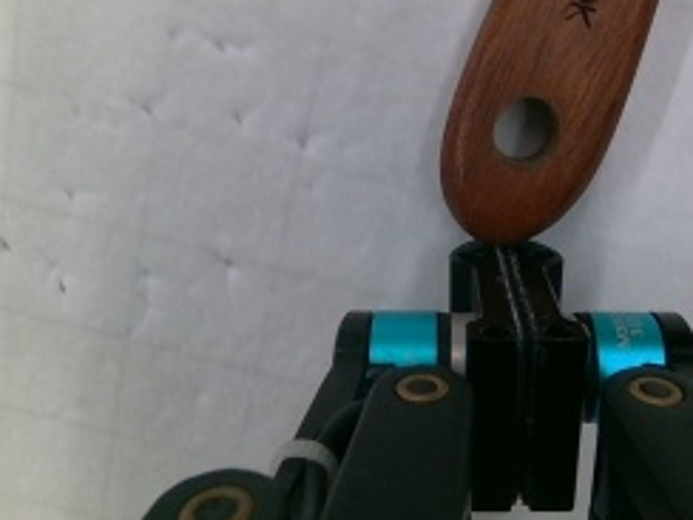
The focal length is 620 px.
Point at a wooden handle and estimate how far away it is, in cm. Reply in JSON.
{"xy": [555, 55], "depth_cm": 8.1}
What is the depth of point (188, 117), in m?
0.10
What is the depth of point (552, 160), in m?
0.09
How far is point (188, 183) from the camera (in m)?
0.10
